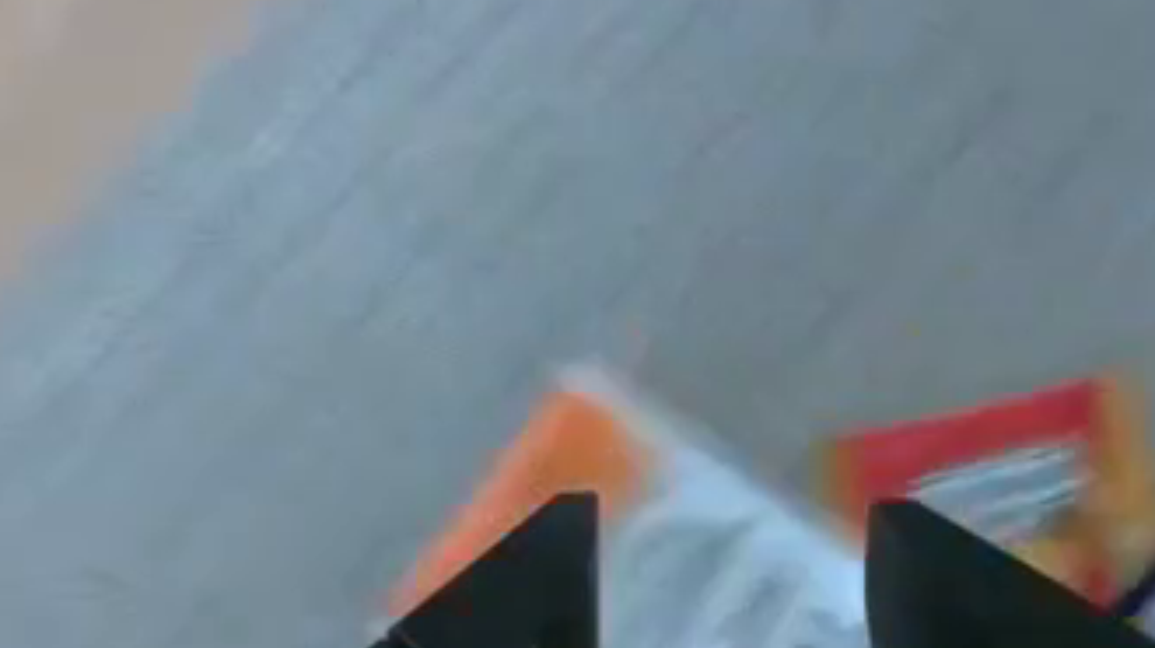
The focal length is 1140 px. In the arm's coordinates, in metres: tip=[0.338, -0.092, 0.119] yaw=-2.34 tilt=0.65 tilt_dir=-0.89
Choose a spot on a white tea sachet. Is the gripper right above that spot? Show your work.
White tea sachet: at (712, 646)
Going straight down, the gripper lands at: (651, 633)
Offset right in the image: about 0.012 m
Offset up in the image: about -0.002 m
Image right, in the arm's axes = (cos(yaw), sin(yaw)) = (cos(-2.34), sin(-2.34)) = (-0.696, -0.718)
Image up, in the arm's axes = (-sin(yaw), cos(yaw)) = (0.718, -0.696)
Move = offset right * image right + offset up * image up = 0.012 * (-0.696, -0.718) + (-0.002) * (0.718, -0.696) = (-0.010, -0.007) m
Goal = tip + move = (0.338, -0.092) + (-0.010, -0.007) = (0.328, -0.099) m
Length of the move = sqrt((-0.010)^2 + (-0.007)^2) = 0.012 m
Lined up (within 0.02 m)? 0.012 < 0.02, so yes
